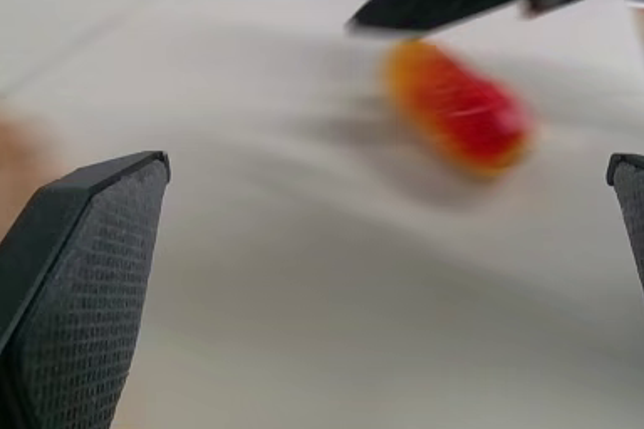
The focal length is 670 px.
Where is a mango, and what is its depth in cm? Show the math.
Position in the image: (458, 108)
Edges: (429, 146), (475, 70)
Apparent size = sqrt((475 - 429)^2 + (146 - 70)^2) = 89 px
Physical size: about 4.7 cm
Depth = focal length * physical size / apparent size = 670 * 4.7 / 89 = 35.4 cm
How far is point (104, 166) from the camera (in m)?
0.091
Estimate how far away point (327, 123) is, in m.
0.365
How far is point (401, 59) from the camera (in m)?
0.369
